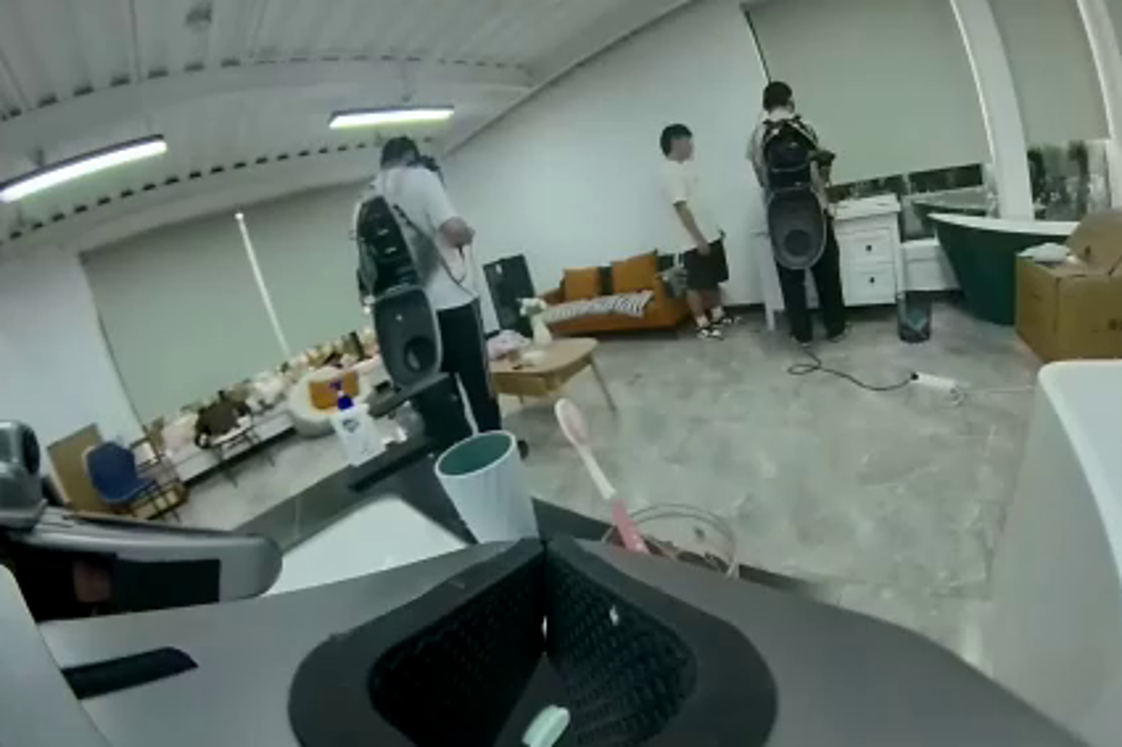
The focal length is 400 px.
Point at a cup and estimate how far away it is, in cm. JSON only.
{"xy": [484, 476], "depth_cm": 33.0}
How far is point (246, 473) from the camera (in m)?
3.04
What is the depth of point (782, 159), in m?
1.95
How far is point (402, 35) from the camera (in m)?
2.41
